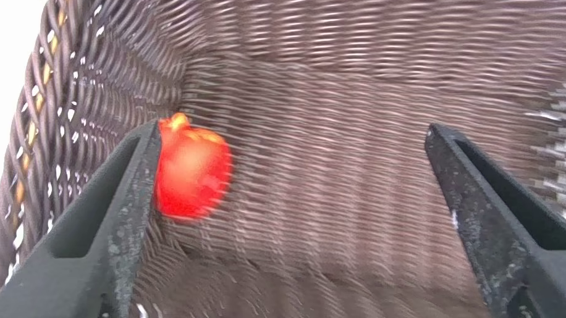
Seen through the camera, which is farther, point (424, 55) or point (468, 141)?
point (424, 55)

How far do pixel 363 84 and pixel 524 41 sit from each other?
0.09 m

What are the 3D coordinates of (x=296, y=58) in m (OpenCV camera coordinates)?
(0.009, -0.065, 0.259)

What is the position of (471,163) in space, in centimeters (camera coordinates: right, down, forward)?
(4.9, 0.1, 10.6)

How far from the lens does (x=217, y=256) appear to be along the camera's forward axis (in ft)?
0.79

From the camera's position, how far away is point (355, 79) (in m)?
0.27

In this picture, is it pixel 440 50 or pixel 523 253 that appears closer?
pixel 523 253

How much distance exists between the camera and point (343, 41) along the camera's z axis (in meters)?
0.24

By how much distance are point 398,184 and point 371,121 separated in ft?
0.14

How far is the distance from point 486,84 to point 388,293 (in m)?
0.14

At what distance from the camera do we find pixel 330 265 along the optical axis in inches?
9.60

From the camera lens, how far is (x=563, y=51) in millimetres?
216

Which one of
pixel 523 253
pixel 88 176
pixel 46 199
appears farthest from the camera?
pixel 88 176

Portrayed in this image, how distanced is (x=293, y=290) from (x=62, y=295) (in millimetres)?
162

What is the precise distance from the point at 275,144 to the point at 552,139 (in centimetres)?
17.4

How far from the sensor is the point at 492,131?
263mm

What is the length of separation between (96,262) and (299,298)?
15.3 cm

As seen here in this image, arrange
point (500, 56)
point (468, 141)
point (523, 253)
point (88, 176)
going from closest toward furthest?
1. point (523, 253)
2. point (468, 141)
3. point (88, 176)
4. point (500, 56)

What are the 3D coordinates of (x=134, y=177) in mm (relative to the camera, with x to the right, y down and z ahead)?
(-37, 5, 98)

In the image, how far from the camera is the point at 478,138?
0.26 m

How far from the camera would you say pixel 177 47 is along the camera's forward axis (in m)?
0.25

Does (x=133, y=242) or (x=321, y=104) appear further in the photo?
(x=321, y=104)

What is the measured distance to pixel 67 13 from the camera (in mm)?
162
